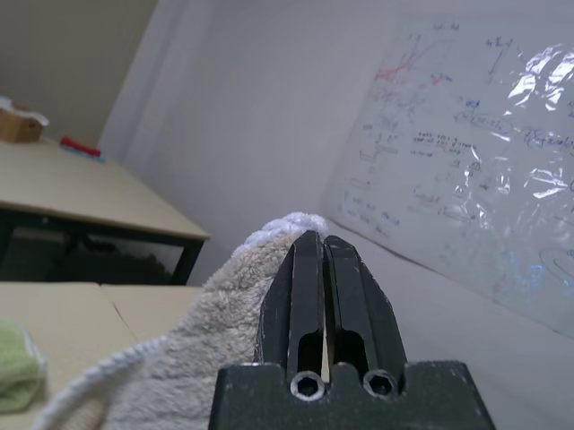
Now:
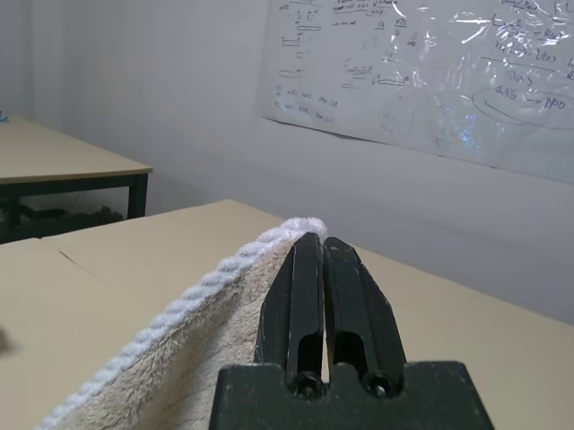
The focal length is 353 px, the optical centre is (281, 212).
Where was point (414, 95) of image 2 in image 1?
[479, 235]
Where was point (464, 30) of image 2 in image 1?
[539, 187]
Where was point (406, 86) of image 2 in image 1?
[472, 224]
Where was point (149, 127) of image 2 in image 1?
[217, 196]
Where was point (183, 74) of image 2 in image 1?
[261, 160]
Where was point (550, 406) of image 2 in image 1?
out of view
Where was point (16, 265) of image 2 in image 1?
[73, 306]
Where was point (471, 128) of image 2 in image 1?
[534, 283]
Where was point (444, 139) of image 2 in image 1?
[503, 286]
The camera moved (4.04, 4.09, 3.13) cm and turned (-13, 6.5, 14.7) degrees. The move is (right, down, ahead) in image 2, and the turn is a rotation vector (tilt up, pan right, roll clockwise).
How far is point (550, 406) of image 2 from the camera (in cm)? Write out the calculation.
Match in image 1: out of view, so can't triangulate
Depth ≈ 50.8 cm
